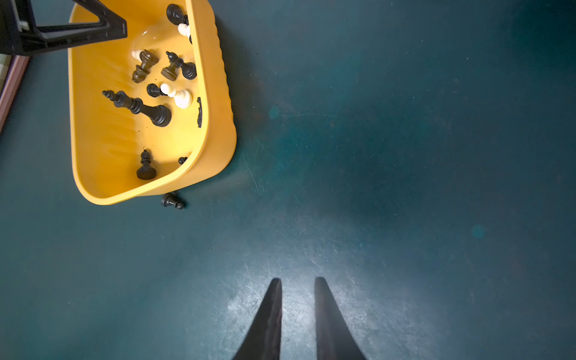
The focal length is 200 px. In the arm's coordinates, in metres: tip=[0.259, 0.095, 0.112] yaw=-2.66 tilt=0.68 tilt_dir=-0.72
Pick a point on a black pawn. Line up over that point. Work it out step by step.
Black pawn: pixel (169, 200)
Going straight down, the gripper lands at: (322, 251)
Offset right in the image ~ -0.179 m
Offset up in the image ~ 0.046 m
Image right, in the arm's axes = (cos(yaw), sin(yaw)) = (cos(-2.66), sin(-2.66)) = (-0.886, -0.463)
Image up, in the arm's axes = (-sin(yaw), cos(yaw)) = (0.463, -0.886)
Move = offset right * image right + offset up * image up = -0.179 * (-0.886, -0.463) + 0.046 * (0.463, -0.886) = (0.180, 0.042) m
Target = tip + move = (0.259, 0.095) + (0.180, 0.042) = (0.439, 0.137) m
Distance to move = sqrt(0.180**2 + 0.042**2) = 0.185 m
Lined up before moving (within 0.02 m)? 0.185 >= 0.02, so no
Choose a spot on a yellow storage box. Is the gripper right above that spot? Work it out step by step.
Yellow storage box: pixel (112, 134)
Going straight down, the gripper lands at: (322, 251)
Offset right in the image ~ -0.245 m
Offset up in the image ~ 0.119 m
Image right, in the arm's axes = (cos(yaw), sin(yaw)) = (cos(-2.66), sin(-2.66)) = (-0.886, -0.463)
Image up, in the arm's axes = (-sin(yaw), cos(yaw)) = (0.463, -0.886)
Move = offset right * image right + offset up * image up = -0.245 * (-0.886, -0.463) + 0.119 * (0.463, -0.886) = (0.272, 0.008) m
Target = tip + move = (0.259, 0.095) + (0.272, 0.008) = (0.531, 0.103) m
Distance to move = sqrt(0.272**2 + 0.008**2) = 0.272 m
Lined up (within 0.02 m)? 0.272 >= 0.02, so no
